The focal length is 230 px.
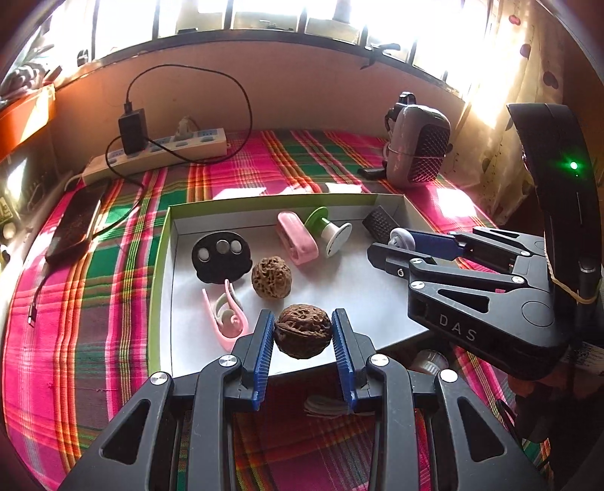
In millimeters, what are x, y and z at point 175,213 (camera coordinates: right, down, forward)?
(-110, -38, 179)

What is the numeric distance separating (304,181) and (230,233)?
15.0cm

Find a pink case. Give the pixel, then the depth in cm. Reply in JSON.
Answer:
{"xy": [296, 238], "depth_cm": 18.4}

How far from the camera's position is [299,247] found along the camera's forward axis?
181mm

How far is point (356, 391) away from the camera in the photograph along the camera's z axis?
6.7 centimetres

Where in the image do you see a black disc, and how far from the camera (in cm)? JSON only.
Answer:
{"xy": [221, 257], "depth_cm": 16.7}

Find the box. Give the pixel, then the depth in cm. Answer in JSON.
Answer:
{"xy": [160, 272], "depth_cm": 13.9}

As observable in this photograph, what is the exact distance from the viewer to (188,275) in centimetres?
17.2

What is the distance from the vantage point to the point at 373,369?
73mm

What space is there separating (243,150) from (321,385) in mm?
348

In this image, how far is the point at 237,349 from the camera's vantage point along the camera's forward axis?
0.086 m

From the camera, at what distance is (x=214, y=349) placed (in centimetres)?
13.8

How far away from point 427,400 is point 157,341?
0.137 meters

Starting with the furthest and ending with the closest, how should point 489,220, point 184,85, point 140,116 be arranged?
point 489,220
point 184,85
point 140,116

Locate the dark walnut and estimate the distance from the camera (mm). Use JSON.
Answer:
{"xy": [303, 331], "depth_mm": 106}

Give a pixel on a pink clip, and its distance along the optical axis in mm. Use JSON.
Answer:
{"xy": [226, 317], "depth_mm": 141}

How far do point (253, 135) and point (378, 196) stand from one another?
29.3 cm

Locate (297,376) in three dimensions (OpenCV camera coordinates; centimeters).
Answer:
(-0.2, 6.6, 11.6)

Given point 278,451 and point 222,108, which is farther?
point 222,108

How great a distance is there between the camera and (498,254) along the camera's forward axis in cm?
11.6

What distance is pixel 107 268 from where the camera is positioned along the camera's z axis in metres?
0.162

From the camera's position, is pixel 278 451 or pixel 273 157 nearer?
pixel 278 451
